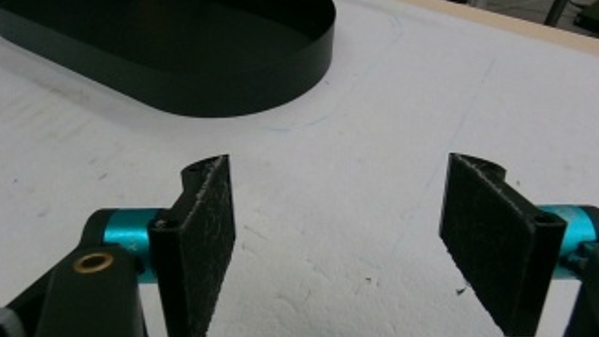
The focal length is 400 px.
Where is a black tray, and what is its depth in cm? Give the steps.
Position in the image: (210, 50)
Edges: (35, 51), (331, 51)
Size in the image = 331 − 35 = 296 px
Actual size ≈ 20.5 cm
Distance = focal length × actual size / size in the image = 400 × 20.5 / 296 = 27.7 cm
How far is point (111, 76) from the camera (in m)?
0.246
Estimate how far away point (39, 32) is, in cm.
25.9
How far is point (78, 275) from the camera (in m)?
0.066
